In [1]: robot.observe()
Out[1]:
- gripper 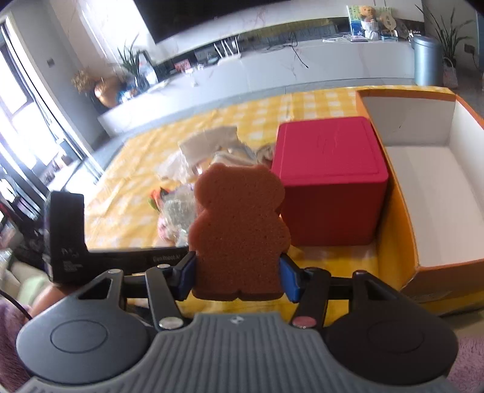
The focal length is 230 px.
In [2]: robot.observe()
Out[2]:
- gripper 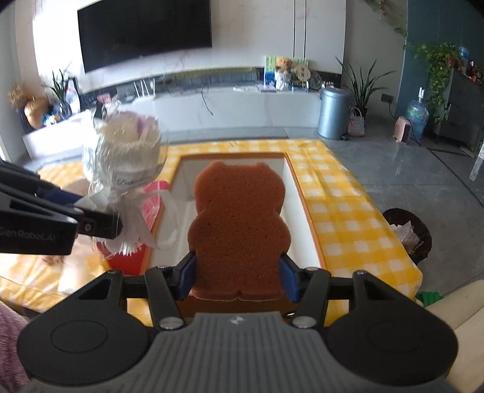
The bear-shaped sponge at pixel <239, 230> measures 6 centimetres across.
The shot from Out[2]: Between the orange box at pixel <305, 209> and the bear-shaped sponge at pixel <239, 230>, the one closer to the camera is the bear-shaped sponge.
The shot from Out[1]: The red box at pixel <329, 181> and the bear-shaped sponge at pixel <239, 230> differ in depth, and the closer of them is the bear-shaped sponge.
